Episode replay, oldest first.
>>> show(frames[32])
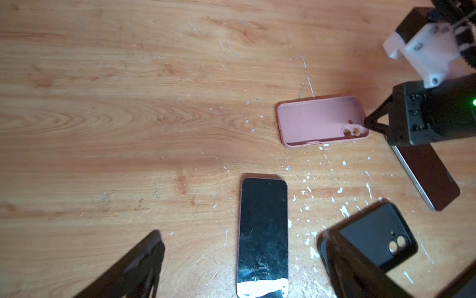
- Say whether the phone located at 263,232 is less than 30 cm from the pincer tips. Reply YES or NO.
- YES
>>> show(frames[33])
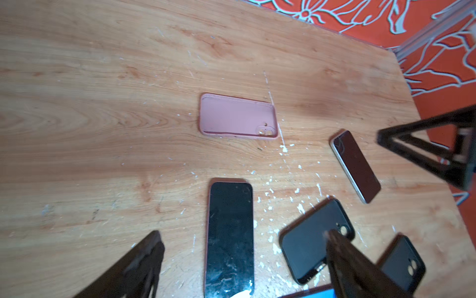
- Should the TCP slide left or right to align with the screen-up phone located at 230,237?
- My answer: left.
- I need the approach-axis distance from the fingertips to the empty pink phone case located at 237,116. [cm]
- 24 cm along the approach axis.
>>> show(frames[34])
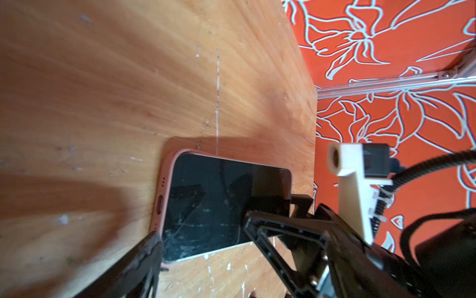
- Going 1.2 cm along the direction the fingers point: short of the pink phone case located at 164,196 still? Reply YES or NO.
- YES
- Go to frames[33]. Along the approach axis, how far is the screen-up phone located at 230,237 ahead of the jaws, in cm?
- 10 cm ahead.
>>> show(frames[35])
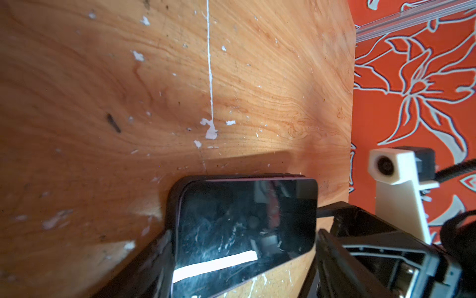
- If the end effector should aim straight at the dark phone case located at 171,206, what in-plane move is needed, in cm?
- Jog 4 cm to the left and 1 cm up.
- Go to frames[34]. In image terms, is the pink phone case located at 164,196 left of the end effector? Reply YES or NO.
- YES
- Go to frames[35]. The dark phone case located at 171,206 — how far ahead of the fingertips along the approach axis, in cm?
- 1 cm in the pointing direction.
